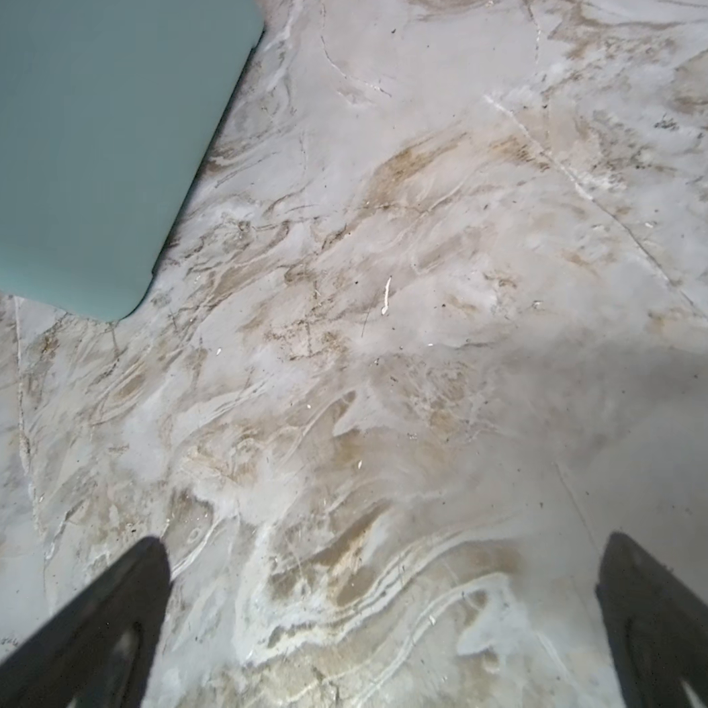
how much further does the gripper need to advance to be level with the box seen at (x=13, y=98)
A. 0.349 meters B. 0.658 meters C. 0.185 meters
C
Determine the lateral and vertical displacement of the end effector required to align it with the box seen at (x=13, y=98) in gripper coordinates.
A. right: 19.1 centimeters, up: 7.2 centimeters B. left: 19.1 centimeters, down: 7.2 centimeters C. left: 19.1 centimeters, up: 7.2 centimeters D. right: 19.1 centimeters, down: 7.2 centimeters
C
